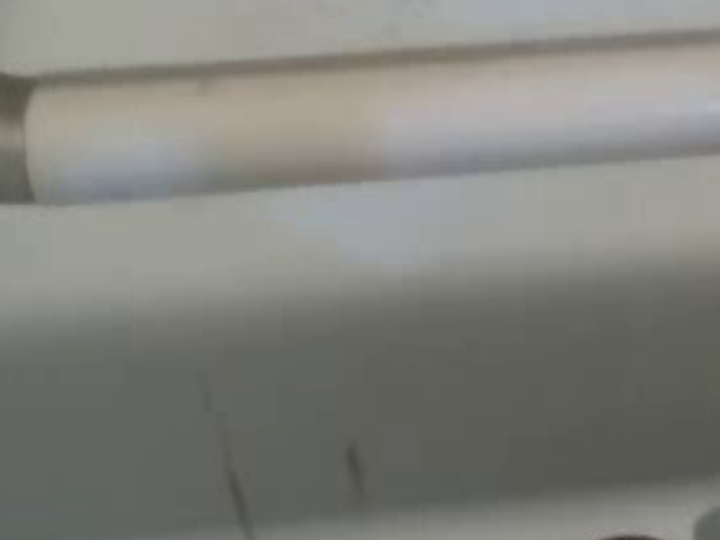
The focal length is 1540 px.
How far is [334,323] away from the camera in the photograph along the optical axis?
368 millimetres

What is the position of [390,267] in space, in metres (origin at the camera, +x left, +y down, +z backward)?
(-0.007, -0.001, -0.372)

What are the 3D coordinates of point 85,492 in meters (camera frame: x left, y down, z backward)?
(0.060, 0.049, -0.356)

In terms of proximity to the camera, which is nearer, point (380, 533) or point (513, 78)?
point (513, 78)

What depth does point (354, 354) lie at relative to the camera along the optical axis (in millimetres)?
364

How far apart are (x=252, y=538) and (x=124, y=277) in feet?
0.232

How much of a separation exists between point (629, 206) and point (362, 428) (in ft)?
0.278

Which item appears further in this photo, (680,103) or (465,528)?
(465,528)

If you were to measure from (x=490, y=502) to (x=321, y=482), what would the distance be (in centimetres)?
3.8

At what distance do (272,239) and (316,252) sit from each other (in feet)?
0.036

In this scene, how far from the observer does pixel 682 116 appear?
231mm

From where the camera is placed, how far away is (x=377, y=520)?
1.144 ft

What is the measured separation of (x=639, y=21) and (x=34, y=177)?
21.2 centimetres

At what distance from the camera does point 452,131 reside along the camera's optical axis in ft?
0.759

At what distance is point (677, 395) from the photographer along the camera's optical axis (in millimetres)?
355

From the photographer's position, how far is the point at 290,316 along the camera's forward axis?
0.369m

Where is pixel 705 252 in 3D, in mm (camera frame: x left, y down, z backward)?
(-83, -4, -369)

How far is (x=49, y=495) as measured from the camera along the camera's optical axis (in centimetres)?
35.6

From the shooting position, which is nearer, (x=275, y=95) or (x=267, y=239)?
(x=275, y=95)

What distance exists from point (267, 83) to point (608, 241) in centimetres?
15.9

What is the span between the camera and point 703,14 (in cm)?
39.6
